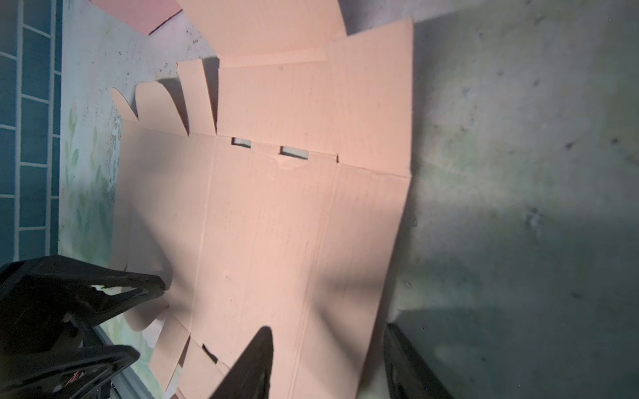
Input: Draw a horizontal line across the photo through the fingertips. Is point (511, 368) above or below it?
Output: below
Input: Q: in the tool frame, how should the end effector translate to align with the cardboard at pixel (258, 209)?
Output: left: 1.5 in and up: 1.0 in
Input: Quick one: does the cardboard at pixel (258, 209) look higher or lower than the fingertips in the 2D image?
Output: higher
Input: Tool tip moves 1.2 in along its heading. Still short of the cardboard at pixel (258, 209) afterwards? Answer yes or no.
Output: yes
